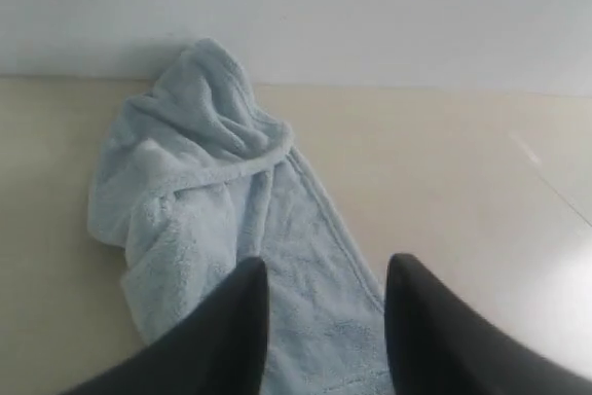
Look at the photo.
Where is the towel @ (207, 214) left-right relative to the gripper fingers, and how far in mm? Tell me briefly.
Something like 109 millimeters to the left.
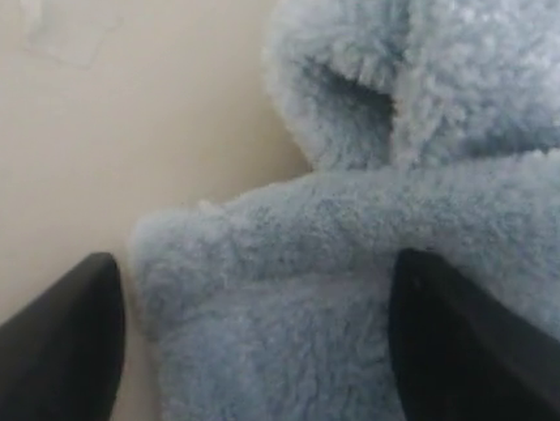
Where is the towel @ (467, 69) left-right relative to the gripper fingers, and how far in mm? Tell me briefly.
Something like 29 millimeters to the right.
